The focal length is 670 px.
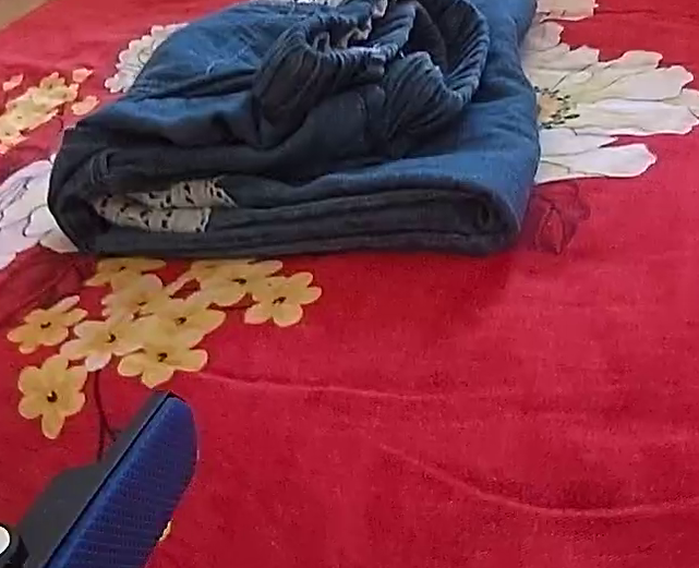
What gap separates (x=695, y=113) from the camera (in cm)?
25.5

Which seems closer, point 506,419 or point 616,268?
point 506,419

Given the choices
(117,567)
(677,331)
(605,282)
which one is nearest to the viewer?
(117,567)

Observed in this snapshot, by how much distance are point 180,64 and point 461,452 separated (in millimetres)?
199

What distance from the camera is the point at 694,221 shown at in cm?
19.8

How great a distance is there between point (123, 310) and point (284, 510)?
102 mm

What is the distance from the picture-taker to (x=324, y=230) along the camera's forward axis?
0.220 meters

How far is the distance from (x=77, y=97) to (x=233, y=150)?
25.3 cm

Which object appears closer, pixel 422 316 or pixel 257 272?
pixel 422 316

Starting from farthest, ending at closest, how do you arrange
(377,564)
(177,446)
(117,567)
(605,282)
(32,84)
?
(32,84) > (605,282) > (377,564) > (177,446) > (117,567)

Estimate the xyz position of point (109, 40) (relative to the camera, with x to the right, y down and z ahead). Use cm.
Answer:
(-19.0, -17.9, 46.8)

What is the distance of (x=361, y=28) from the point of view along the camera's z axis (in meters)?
0.253

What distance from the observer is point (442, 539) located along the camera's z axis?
5.47 inches

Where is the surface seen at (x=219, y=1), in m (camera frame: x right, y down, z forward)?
(-0.113, -0.226, 0.507)

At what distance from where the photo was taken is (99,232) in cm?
25.6

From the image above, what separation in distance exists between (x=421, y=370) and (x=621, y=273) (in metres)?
0.068

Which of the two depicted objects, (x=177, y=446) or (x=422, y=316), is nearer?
(x=177, y=446)

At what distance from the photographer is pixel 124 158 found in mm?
233

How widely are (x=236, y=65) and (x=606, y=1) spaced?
24.0cm

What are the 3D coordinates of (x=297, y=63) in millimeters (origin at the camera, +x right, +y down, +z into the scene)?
(-20, -75, 223)

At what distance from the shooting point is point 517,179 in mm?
207

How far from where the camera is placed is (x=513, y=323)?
0.600ft

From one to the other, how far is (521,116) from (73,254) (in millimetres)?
188
